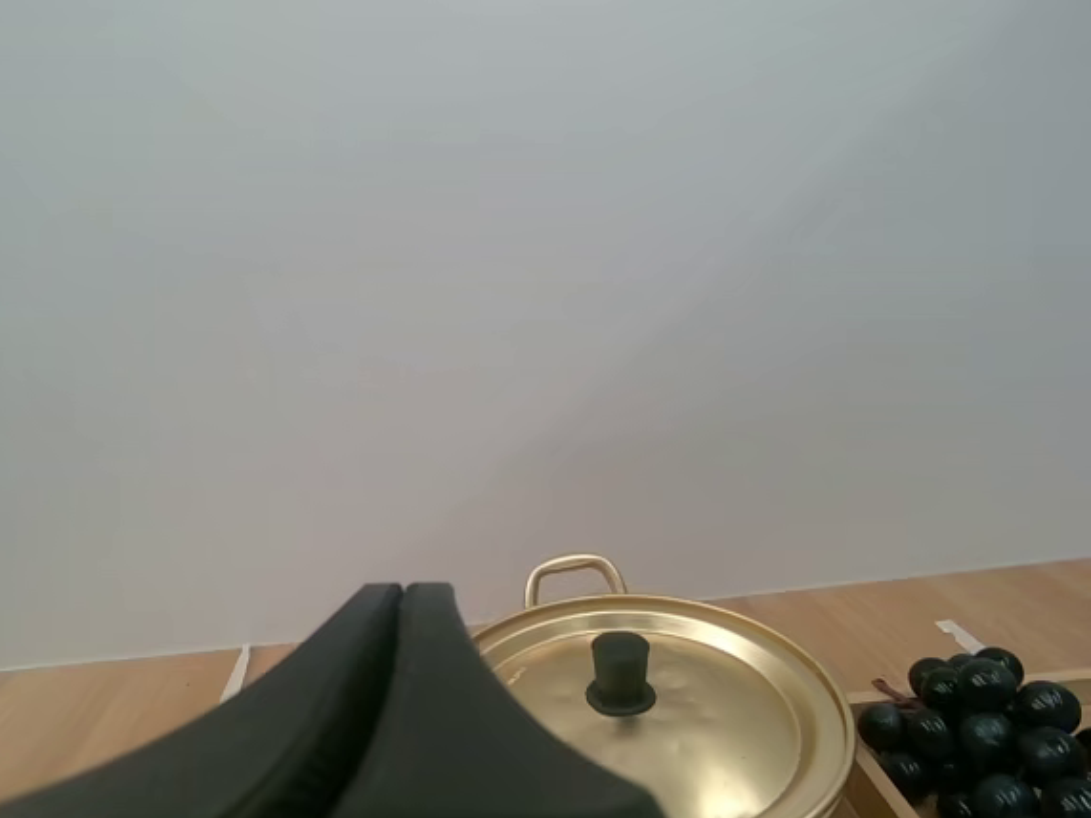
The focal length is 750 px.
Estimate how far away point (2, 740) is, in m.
0.426
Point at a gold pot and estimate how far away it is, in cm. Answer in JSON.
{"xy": [740, 750], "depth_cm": 26.8}
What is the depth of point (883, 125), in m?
0.435
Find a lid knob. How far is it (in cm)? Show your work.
Position in the image: (618, 692)
Opposite edges: (621, 631), (621, 715)
Size in the image = 715 - 631 = 84 px
True size ≈ 3.2 cm
Depth = focal length · true size / size in the image = 750 · 3.2 / 84 = 28.6 cm
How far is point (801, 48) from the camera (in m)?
0.419
